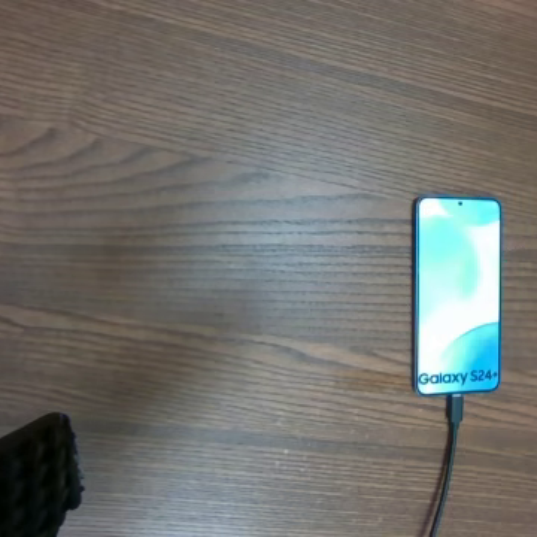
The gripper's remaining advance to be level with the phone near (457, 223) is 0.293 meters.
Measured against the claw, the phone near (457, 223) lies right.
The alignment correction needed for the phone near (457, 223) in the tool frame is 0.116 meters to the right and 0.065 meters down.
